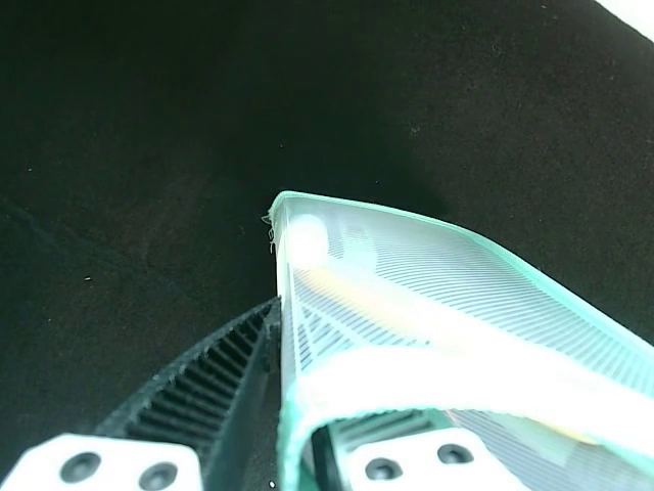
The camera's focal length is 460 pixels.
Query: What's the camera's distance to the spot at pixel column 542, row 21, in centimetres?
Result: 22.9 centimetres.
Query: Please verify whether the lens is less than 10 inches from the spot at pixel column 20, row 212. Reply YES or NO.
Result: YES.
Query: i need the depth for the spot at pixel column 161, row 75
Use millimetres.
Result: 211 millimetres.
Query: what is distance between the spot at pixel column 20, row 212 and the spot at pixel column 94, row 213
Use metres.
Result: 0.032 metres.
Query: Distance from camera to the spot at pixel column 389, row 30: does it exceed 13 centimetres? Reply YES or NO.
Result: YES.
